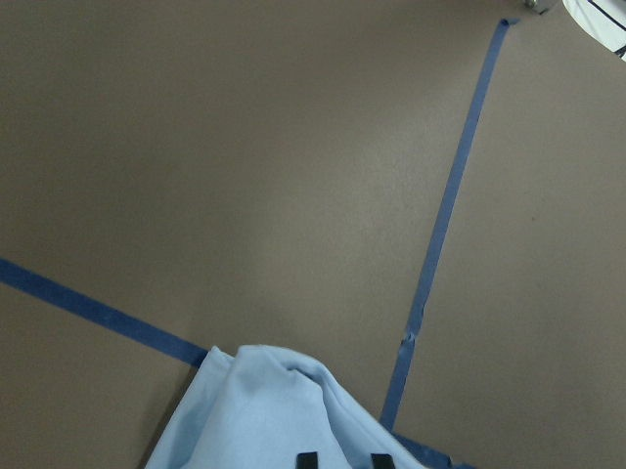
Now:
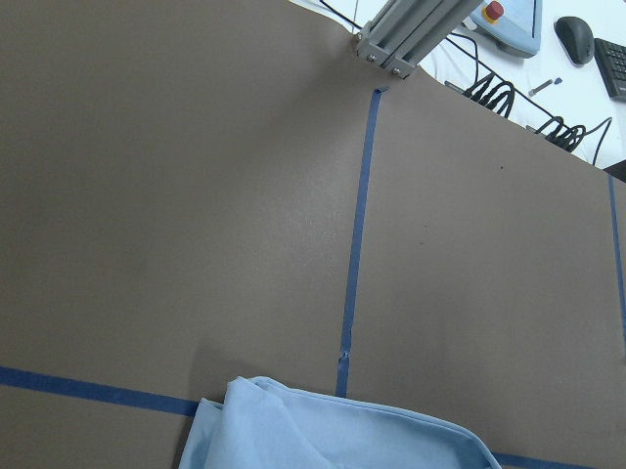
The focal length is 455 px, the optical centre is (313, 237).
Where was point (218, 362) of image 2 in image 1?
[244, 306]
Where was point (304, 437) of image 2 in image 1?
[338, 429]
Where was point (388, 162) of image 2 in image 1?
[506, 110]
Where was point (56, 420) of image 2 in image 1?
[24, 330]
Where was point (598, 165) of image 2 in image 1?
out of view
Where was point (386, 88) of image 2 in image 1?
[516, 21]
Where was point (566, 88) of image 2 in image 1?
out of view
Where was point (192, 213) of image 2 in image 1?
[246, 117]
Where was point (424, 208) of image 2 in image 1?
[543, 176]
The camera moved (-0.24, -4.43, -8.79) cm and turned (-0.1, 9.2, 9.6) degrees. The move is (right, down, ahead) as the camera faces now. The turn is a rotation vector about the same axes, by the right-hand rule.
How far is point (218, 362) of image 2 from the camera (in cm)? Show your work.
Match in image 1: (244, 306)
Lens distortion: small
Corrected for the turn = (244, 306) rotated by (0.1, -9.2, -9.6) degrees = (180, 325)
Disparity in x = 180 - 218 = -38 px
Pixels from centre = 180 - 313 = -133 px
Depth = (focal length × move right - pixels from centre × move ahead) / disparity = (455 × (-0.24) - (-133) × (-8.79)) / (-38) = (-109.2 - 1169.07) / (-38) = -1278.27 / (-38) = 33.6 cm
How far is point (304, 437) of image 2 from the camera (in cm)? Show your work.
Match in image 1: (338, 429)
Lens distortion: small
Corrected for the turn = (338, 429) rotated by (0.1, -9.2, -9.6) degrees = (297, 427)
Disparity in y = 427 - 437 = -10 px
Pixels from centre = 427 - 237 = 190 px
Depth = (focal length × move down - pixels from centre × move ahead) / disparity = (455 × (-4.43) - 190 × (-8.79)) / (-10) = (-2015.65 - (-1670.1)) / (-10) = -345.55 / (-10) = 34.6 cm
